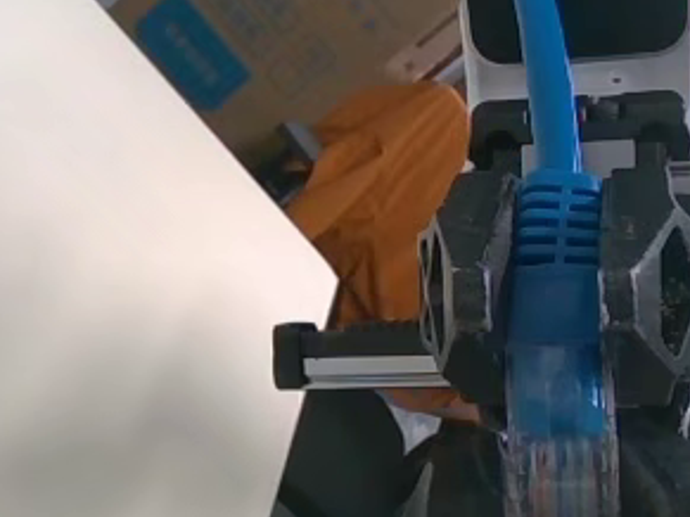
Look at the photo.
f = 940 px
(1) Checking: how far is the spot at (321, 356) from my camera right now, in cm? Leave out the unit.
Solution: 19
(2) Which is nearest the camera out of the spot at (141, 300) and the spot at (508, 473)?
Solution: spot at (508, 473)
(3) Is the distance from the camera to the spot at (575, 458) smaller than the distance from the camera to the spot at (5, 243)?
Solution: Yes.
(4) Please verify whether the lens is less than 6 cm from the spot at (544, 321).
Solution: No.
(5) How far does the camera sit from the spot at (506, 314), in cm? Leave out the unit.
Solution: 10
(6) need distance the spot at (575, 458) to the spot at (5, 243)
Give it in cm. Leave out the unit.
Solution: 37
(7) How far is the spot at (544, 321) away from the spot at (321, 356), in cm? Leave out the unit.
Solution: 10
